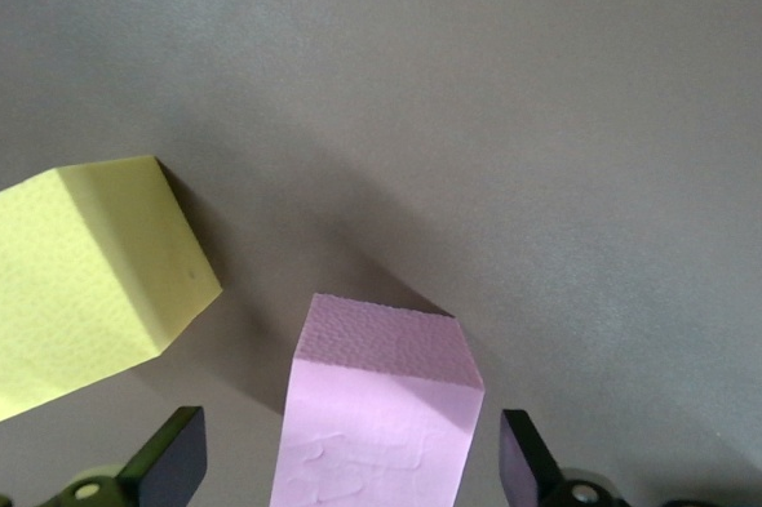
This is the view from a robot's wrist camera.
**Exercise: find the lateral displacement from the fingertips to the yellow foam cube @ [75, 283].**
Left: 7.7cm

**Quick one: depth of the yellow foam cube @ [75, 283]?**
14.1cm

